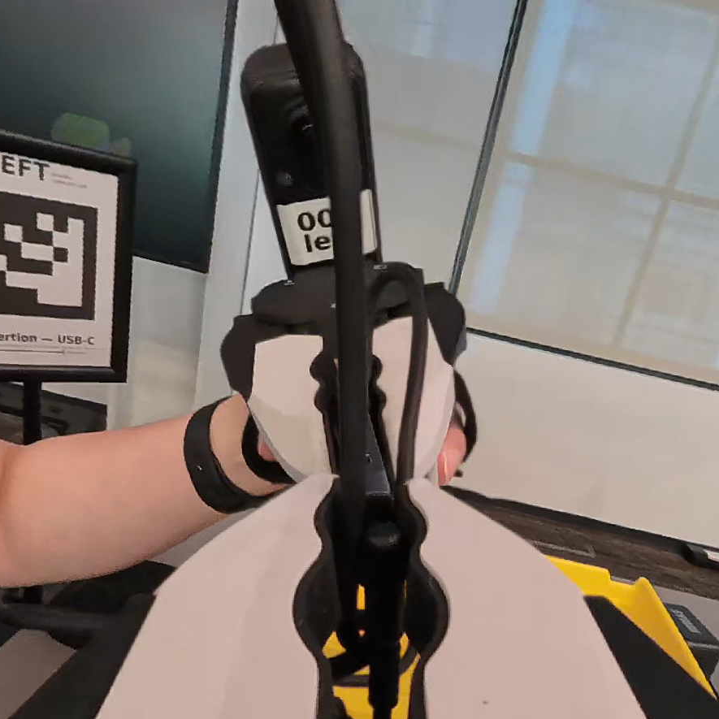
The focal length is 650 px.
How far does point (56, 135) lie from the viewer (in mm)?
1531

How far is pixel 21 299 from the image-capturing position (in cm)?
93.6

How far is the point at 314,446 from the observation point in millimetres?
193

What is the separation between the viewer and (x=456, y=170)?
2976 mm

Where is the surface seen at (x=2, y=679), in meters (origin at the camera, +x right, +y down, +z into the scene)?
(-0.244, 0.219, 0.413)

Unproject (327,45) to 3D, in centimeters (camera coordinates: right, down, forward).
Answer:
(-0.4, -3.6, 9.3)

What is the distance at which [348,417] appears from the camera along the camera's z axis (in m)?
0.11

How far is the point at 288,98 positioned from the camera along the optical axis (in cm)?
26.1

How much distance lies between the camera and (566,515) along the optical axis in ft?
9.93

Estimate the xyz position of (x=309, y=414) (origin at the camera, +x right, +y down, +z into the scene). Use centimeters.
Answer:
(-1.5, 2.0, 20.3)

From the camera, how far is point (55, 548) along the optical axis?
381mm

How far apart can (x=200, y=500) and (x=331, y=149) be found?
29.3cm

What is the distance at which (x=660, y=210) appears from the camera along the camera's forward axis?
9.513ft
